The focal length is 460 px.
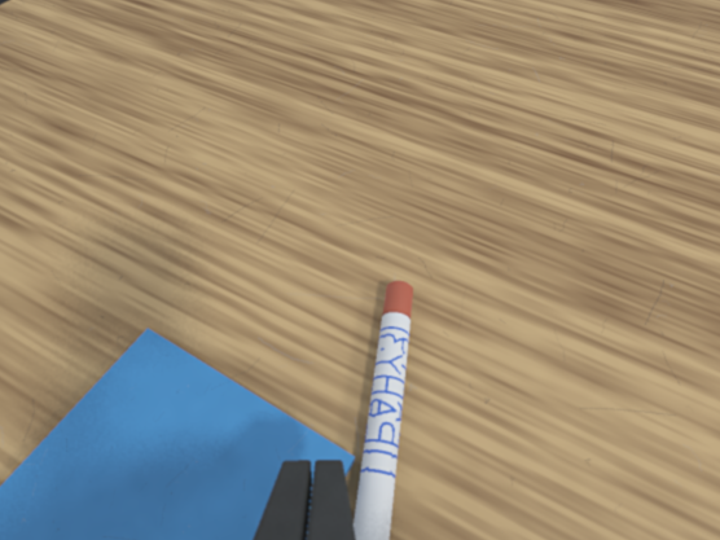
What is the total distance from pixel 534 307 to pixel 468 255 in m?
0.033

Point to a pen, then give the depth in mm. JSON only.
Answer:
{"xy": [383, 430], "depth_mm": 141}

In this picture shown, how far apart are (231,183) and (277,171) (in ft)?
0.073

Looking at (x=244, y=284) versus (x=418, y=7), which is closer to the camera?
(x=244, y=284)

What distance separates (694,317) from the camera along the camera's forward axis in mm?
179

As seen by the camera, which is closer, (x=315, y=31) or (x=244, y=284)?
(x=244, y=284)

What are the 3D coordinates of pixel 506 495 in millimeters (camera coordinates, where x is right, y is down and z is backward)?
(45, 69, -142)

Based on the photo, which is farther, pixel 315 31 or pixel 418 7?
pixel 418 7

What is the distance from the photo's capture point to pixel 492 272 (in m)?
0.188

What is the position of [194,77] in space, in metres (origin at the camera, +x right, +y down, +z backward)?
(-0.093, -0.109, -0.254)

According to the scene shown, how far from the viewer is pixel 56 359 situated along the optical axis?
0.160 meters

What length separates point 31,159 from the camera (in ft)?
0.700

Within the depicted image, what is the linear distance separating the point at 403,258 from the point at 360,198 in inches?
1.46

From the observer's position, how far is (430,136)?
0.233 m

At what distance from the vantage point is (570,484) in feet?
0.474

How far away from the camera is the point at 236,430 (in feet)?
0.467

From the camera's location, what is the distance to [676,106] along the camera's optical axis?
254 mm

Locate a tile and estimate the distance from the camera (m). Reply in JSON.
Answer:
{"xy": [141, 475], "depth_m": 0.134}

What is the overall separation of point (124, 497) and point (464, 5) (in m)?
0.333
